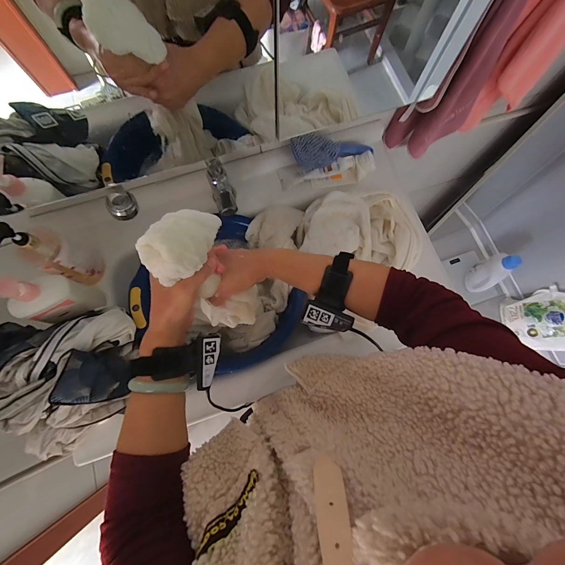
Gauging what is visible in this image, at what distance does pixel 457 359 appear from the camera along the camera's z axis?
0.779 feet

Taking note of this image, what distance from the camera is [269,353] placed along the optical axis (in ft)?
2.104

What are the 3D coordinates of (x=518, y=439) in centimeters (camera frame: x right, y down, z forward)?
(15.4, 10.2, 18.4)

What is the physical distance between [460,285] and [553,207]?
0.508 metres

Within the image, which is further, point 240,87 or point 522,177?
point 522,177

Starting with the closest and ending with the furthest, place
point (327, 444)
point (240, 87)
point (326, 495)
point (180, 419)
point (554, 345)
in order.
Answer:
1. point (326, 495)
2. point (327, 444)
3. point (180, 419)
4. point (240, 87)
5. point (554, 345)

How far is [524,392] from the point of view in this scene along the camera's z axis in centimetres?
19.6

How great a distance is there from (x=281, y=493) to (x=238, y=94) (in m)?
0.840

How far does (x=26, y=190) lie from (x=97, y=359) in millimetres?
327

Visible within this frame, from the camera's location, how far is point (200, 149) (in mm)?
664

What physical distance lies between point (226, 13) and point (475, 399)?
67.7 centimetres

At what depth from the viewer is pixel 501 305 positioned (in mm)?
1515

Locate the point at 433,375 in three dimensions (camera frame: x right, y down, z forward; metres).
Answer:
(0.129, 0.080, 0.240)

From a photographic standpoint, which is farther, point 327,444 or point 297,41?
point 297,41

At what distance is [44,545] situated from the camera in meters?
0.655

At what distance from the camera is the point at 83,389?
43.1 cm

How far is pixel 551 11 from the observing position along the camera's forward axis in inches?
19.11

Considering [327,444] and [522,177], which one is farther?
[522,177]

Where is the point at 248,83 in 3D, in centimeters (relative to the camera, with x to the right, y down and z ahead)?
(-8.7, -51.2, 72.4)

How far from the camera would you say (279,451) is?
27.0 cm

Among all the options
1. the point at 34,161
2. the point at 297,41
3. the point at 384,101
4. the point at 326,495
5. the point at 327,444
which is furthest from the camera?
the point at 384,101

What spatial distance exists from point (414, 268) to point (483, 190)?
4.205 ft

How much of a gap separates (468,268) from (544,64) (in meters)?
1.112
